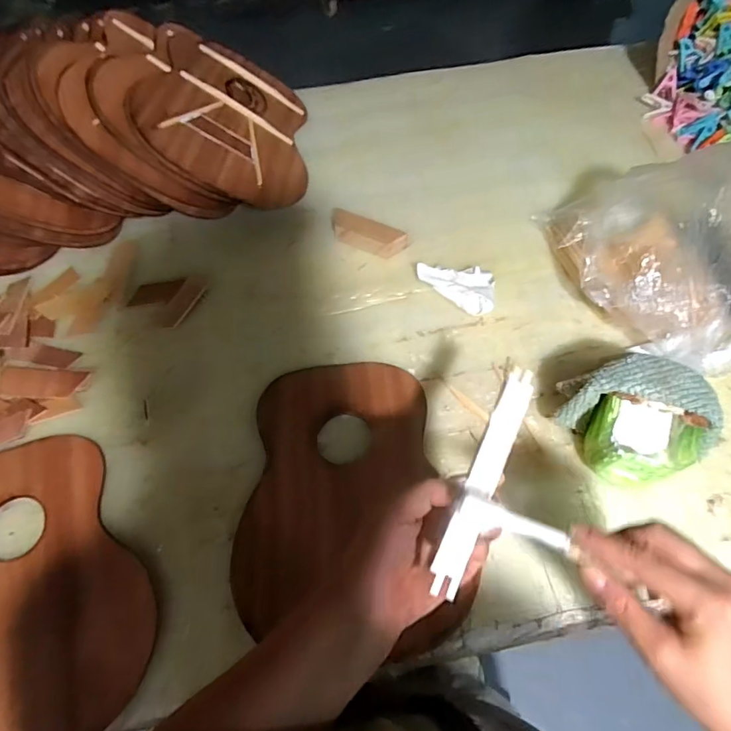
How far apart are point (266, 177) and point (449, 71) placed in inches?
17.01

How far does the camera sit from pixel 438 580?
326mm

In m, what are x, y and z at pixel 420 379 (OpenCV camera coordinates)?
(0.065, 0.017, 0.594)

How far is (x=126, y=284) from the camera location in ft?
2.19

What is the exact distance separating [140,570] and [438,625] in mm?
303

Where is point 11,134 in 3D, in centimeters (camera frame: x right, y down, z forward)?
(-40.1, -26.1, 56.7)

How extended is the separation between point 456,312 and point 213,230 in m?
0.36

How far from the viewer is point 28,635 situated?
18.72 inches

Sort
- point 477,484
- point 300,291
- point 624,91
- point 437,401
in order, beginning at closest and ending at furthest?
1. point 477,484
2. point 437,401
3. point 300,291
4. point 624,91

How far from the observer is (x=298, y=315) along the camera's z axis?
25.10 inches

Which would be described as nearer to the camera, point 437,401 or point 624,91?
point 437,401

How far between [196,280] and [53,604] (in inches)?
15.64

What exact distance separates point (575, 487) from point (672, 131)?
2.053ft

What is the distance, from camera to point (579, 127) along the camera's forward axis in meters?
0.84

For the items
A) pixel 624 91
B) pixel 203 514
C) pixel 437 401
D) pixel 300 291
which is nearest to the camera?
pixel 203 514

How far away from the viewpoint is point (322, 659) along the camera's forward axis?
1.030ft

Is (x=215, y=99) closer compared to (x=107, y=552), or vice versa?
(x=107, y=552)

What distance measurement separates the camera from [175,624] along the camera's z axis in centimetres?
48.5

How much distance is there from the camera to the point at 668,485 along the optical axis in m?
0.55

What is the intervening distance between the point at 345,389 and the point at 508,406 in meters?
0.24

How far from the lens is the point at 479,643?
0.47 m

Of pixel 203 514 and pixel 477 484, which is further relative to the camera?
pixel 203 514

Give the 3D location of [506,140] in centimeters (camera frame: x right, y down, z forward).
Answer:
(23.7, -37.8, 84.0)
